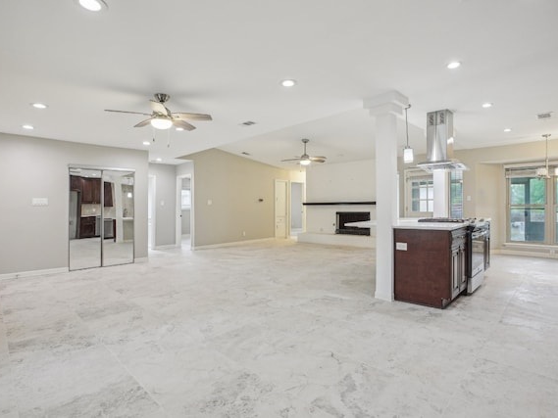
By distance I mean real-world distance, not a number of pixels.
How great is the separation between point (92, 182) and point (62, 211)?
2.45 ft

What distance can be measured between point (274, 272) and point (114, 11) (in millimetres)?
4220

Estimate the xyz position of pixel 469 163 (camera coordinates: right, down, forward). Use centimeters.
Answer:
(440, -104, 714)

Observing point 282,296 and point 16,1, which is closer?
point 16,1

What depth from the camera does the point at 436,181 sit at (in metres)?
5.82

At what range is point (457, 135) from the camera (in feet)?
19.5

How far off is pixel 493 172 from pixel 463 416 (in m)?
7.23

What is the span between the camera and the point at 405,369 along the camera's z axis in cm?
216

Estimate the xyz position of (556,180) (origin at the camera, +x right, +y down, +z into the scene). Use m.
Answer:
(6.04, -0.62, 6.68)

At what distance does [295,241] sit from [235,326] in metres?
7.09

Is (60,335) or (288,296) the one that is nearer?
(60,335)

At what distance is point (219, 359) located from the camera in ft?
7.70

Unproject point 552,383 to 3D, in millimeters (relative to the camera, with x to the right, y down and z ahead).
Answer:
(1754, 1119, 1969)

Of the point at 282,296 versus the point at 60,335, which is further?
the point at 282,296

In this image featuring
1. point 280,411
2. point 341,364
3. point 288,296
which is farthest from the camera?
point 288,296

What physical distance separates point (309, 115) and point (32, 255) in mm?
5141

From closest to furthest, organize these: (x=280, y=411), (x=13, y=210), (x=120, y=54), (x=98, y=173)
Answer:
(x=280, y=411) < (x=120, y=54) < (x=13, y=210) < (x=98, y=173)

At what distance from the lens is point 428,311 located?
333 cm

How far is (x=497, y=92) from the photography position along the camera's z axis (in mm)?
3638

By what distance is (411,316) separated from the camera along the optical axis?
3191 mm

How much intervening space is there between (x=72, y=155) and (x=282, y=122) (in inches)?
156

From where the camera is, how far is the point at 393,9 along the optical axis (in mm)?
2044

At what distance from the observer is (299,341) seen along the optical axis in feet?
8.65
